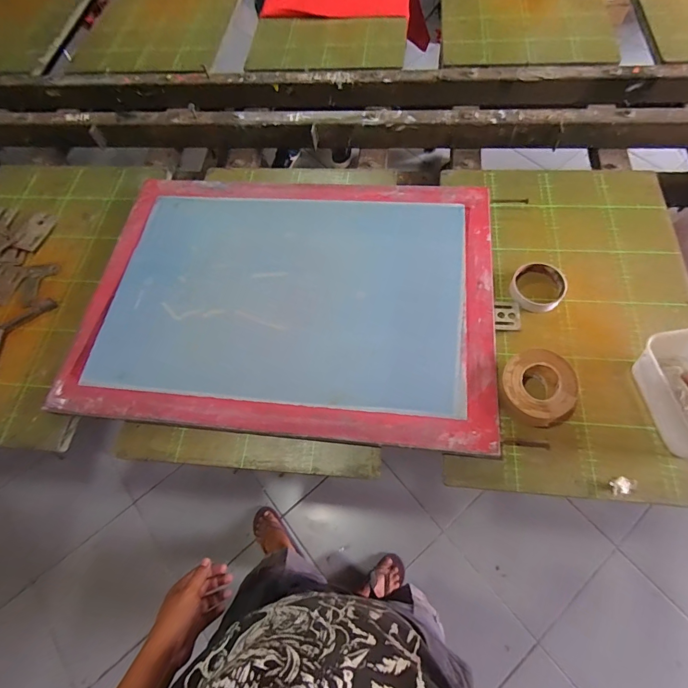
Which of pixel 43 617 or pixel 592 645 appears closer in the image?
pixel 592 645

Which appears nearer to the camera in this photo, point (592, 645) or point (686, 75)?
point (686, 75)

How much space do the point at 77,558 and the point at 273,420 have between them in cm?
133.4

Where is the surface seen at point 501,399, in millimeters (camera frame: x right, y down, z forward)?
(235, 84, 559)

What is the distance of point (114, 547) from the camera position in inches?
54.29

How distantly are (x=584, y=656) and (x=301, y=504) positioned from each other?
0.987 meters

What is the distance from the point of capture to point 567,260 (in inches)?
25.28

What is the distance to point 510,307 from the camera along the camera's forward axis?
0.615 metres

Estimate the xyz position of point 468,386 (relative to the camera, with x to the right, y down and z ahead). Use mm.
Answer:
(180, 61, 540)

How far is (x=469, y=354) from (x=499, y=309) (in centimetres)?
11.3

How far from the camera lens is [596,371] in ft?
1.861

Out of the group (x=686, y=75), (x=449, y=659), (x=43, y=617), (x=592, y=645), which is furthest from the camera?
(x=43, y=617)

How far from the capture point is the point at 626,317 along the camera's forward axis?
23.45 inches

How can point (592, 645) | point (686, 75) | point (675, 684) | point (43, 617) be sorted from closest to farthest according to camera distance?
point (686, 75) → point (675, 684) → point (592, 645) → point (43, 617)

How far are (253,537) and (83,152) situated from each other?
1.261 m

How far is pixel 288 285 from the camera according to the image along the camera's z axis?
658 mm

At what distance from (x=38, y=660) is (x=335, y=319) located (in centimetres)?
162.9

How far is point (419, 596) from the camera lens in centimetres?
76.4

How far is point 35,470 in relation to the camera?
1.528 m

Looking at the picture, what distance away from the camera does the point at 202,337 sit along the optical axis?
625mm

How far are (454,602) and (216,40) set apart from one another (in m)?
1.844

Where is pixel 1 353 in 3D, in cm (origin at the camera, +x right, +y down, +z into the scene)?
(-57.8, 1.7, 66.0)
